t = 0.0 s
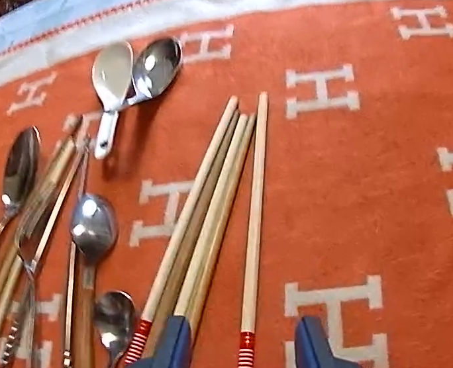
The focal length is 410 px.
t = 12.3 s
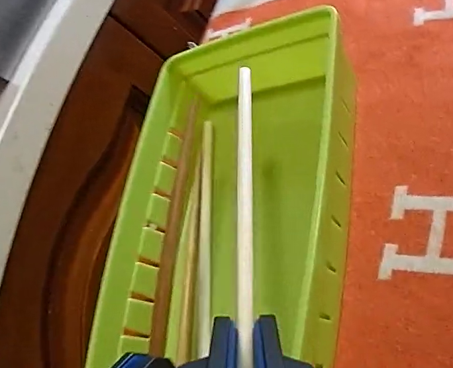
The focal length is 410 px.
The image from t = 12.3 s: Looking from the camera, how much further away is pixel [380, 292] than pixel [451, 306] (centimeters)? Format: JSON {"value_cm": 2.1}
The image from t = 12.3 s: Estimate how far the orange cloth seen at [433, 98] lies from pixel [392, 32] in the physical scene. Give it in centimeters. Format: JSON {"value_cm": 5.7}
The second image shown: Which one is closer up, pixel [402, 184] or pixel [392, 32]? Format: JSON {"value": "pixel [402, 184]"}
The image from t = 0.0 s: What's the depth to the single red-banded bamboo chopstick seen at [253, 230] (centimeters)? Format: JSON {"value_cm": 20.4}
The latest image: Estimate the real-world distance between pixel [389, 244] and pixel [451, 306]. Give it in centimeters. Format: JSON {"value_cm": 4.1}
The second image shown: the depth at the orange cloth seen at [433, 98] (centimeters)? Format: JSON {"value_cm": 18.3}
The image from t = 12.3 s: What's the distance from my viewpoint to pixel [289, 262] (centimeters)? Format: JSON {"value_cm": 19.3}
